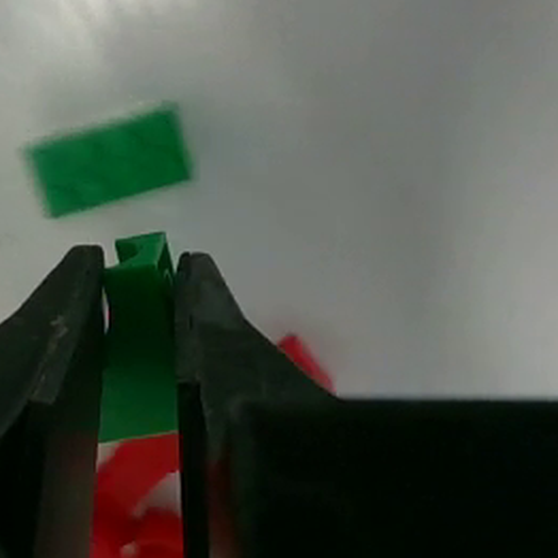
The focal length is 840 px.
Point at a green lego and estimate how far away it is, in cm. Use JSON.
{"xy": [130, 156], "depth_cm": 16.9}
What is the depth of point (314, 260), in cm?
18.1
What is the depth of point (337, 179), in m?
0.176
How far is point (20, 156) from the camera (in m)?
0.178
